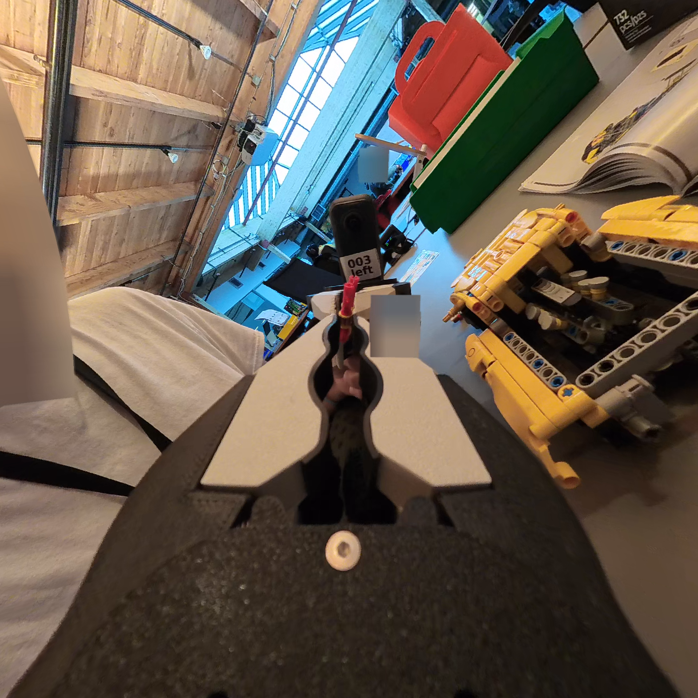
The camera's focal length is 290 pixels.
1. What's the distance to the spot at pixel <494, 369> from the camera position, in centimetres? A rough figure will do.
16 cm
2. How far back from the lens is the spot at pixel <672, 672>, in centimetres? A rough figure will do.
9 cm
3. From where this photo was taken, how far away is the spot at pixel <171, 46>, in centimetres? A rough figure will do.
316 cm
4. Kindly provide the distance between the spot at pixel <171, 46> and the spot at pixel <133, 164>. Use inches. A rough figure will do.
53 in
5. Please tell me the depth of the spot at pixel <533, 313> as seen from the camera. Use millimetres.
168 mm
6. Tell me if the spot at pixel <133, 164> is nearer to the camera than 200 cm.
No
